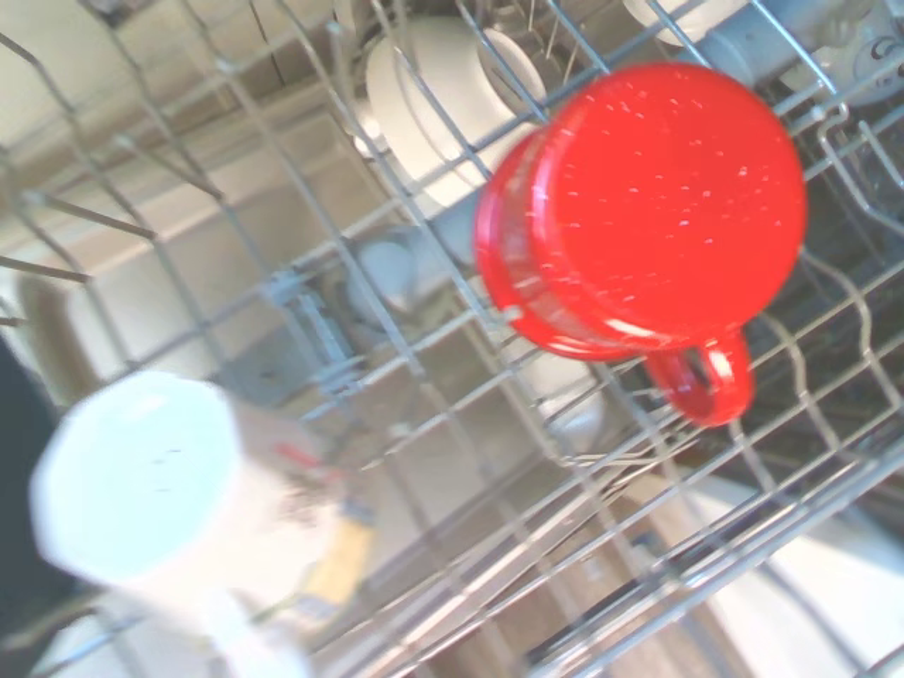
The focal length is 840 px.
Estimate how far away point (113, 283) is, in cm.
63.2
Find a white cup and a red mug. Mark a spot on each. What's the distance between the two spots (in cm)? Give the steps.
White cup: pixel (192, 502), depth ≈ 22.4 cm
Red mug: pixel (641, 225), depth ≈ 23.1 cm
Gap across the image ≈ 14.1 cm
Depth gap = 23.1 - 22.4 = 0.7 cm
Total distance = √(gap across the image² + depth gap²) = √(14.1² + 0.7²) = 14.1 cm
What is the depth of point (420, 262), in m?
0.336
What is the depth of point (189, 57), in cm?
62.3
